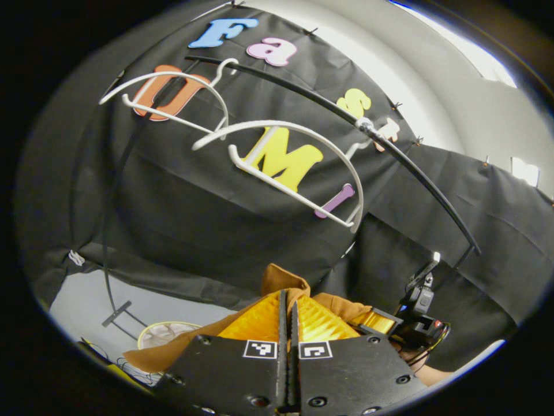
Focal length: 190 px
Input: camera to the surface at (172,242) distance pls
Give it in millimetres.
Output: Approximately 876 millimetres.
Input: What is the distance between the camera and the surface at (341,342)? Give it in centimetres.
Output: Estimated at 5.7 centimetres.
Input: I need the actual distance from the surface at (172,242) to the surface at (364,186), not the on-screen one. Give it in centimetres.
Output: It's about 108.5 centimetres.
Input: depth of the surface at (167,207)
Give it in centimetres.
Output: About 79.5 centimetres from the camera.
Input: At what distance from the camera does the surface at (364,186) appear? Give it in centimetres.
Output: Around 88.2 centimetres.
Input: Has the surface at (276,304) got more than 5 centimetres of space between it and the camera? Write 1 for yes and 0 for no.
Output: 1
